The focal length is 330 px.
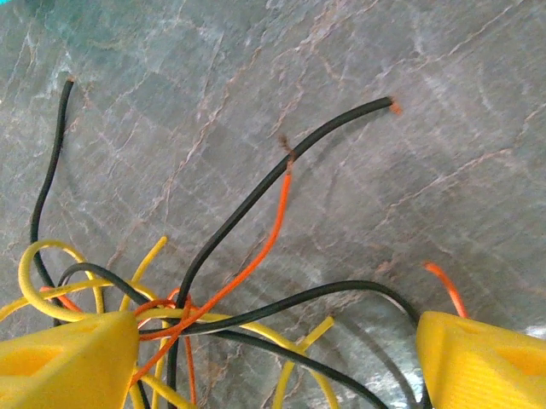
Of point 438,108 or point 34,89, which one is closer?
point 438,108

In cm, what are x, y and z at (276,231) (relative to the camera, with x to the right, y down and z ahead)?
(0.0, 1.1, 12.8)

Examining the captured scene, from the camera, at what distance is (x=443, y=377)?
8.0 cm

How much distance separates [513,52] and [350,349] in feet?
0.359

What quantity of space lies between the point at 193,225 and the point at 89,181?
0.065 meters

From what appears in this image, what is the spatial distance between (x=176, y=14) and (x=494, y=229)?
0.147 m

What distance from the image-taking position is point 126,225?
0.157 meters

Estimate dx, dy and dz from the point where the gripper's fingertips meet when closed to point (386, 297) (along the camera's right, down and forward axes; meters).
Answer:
(0.037, -0.003, 0.020)

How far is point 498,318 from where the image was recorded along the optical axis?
102mm

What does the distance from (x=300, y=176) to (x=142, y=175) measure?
0.076 metres

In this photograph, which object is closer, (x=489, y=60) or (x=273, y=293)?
(x=489, y=60)

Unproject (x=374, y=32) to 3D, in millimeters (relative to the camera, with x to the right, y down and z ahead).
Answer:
(33, -57, 112)

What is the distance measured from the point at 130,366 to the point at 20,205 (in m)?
0.148

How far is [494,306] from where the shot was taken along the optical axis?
0.103 meters

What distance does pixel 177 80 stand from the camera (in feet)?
0.469

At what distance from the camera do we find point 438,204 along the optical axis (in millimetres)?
107

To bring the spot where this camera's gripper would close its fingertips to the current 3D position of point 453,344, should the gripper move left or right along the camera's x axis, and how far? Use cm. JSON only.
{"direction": "right", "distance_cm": 4.0}

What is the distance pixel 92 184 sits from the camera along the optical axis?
16.4 centimetres

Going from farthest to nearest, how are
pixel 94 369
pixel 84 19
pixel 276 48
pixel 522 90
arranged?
pixel 84 19, pixel 276 48, pixel 522 90, pixel 94 369

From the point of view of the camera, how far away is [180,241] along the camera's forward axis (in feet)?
0.479

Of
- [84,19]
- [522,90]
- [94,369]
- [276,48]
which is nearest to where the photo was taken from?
[94,369]

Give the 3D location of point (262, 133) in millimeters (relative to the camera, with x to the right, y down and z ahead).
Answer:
(-5, -27, 129)

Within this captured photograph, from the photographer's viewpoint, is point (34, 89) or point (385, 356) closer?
point (385, 356)

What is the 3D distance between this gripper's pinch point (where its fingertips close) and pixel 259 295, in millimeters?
40

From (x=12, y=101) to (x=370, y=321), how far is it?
21.6 centimetres

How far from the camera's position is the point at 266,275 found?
13.1cm

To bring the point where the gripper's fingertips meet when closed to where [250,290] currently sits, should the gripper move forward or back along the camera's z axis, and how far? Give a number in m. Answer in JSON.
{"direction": "forward", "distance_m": 0.041}
